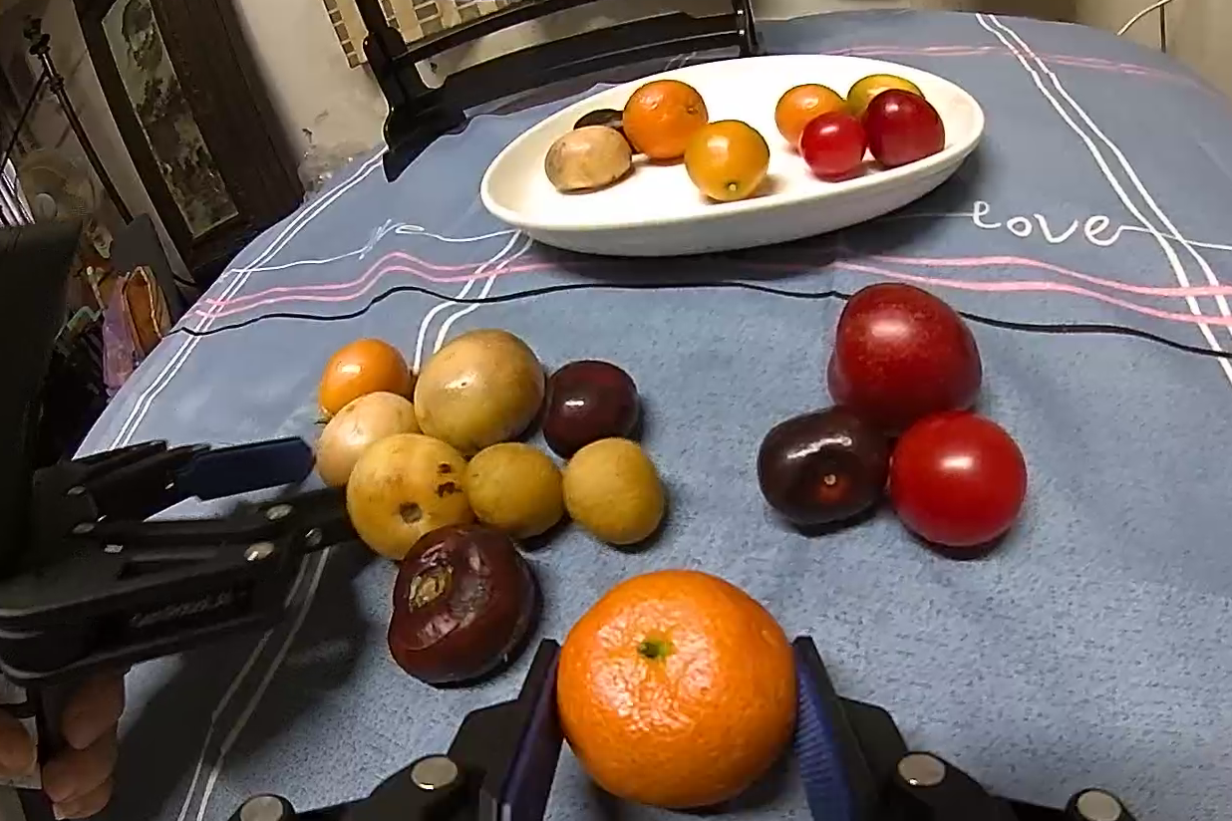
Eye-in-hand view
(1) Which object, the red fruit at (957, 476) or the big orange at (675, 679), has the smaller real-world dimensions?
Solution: red fruit
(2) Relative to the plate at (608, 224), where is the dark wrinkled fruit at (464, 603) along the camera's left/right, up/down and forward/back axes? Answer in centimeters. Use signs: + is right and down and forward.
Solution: [-2.6, +12.2, -6.3]
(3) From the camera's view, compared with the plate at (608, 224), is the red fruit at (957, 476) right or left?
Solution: right
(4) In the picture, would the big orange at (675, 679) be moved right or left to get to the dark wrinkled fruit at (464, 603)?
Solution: left
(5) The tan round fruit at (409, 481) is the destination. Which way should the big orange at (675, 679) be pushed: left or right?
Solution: left
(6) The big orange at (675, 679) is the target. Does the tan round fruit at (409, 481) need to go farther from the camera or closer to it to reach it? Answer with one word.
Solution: closer
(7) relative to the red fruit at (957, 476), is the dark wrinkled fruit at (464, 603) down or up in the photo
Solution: down
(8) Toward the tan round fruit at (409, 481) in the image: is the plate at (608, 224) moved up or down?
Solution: down
